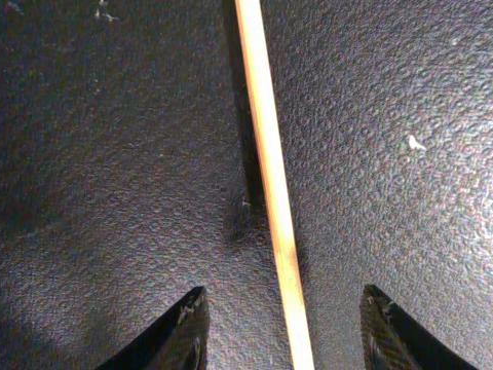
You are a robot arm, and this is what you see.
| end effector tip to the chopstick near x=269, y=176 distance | 1.5 in |
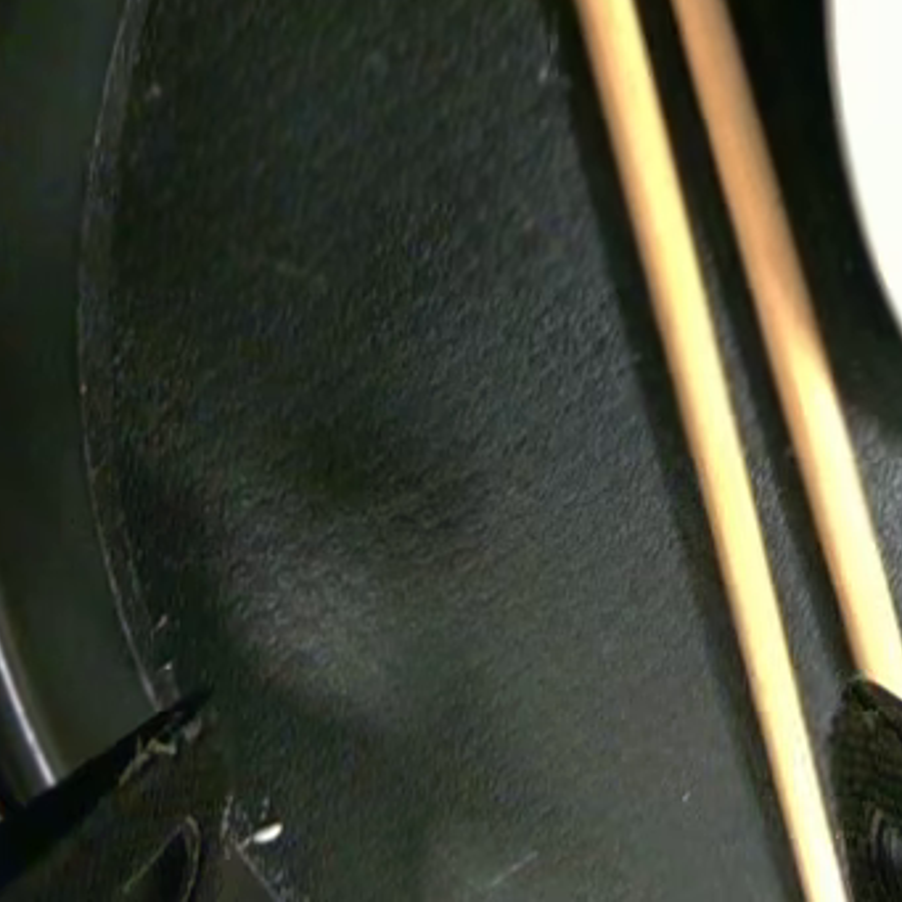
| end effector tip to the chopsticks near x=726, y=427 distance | 2.1 in |
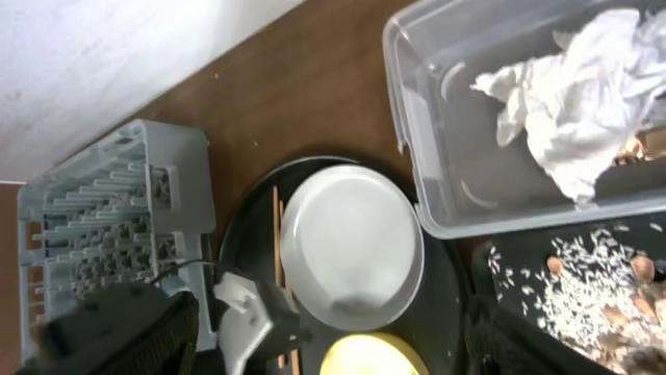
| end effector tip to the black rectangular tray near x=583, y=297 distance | 11.5 in |
